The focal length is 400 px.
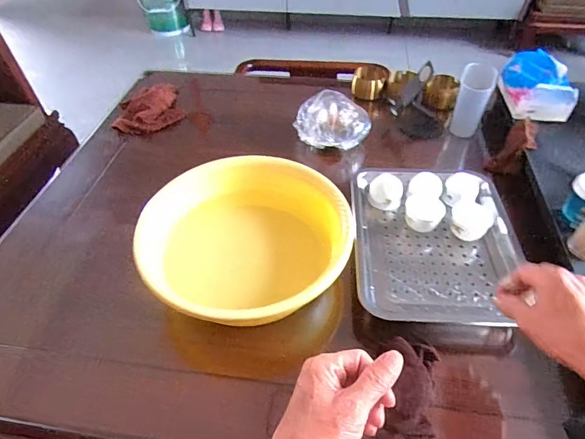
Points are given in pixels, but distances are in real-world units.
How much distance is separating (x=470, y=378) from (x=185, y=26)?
256.0 centimetres

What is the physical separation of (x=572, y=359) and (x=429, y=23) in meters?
2.388

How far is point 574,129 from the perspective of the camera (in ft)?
2.494

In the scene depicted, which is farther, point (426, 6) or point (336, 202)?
point (426, 6)

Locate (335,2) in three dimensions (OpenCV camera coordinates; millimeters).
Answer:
(241, -1214, 2220)

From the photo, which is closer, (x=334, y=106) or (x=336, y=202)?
(x=336, y=202)

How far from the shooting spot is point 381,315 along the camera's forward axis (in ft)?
1.681

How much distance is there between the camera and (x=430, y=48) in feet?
7.931

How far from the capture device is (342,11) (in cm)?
223.5

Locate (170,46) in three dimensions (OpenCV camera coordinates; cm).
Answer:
(-80.5, -113.7, 261.0)

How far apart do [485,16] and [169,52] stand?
1.942 metres

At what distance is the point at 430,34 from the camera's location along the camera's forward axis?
2359mm

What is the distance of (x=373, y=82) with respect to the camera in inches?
36.52

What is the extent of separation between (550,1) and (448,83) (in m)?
1.752

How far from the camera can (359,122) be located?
77.4 cm

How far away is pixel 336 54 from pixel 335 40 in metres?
0.085

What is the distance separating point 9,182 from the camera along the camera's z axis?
108.5 cm

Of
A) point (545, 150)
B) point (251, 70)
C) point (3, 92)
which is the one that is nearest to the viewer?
point (545, 150)

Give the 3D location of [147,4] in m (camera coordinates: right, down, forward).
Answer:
(-0.864, -1.277, 2.360)

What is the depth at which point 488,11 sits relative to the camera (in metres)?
2.152

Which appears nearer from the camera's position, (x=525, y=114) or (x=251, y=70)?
(x=525, y=114)

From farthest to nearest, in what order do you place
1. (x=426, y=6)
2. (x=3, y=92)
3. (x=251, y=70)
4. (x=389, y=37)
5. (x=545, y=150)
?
1. (x=389, y=37)
2. (x=426, y=6)
3. (x=251, y=70)
4. (x=3, y=92)
5. (x=545, y=150)

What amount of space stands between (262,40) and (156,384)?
2.318m
